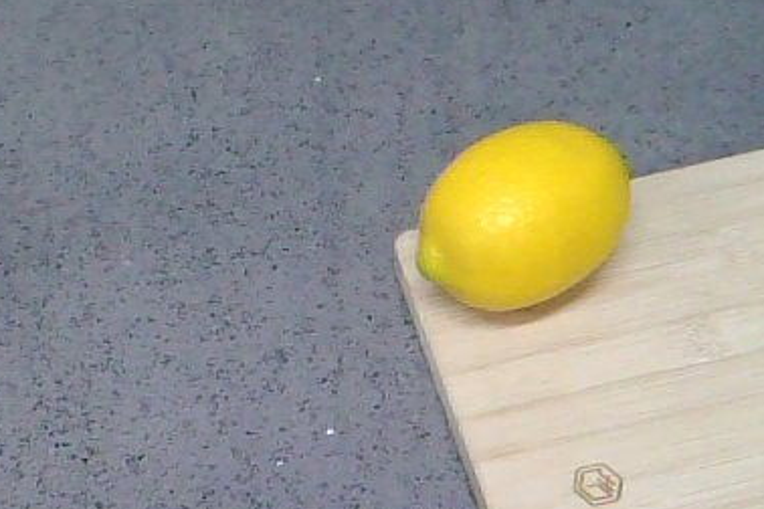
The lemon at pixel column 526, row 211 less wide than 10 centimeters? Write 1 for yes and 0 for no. 1
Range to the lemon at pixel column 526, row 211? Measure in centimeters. 35.9 centimeters
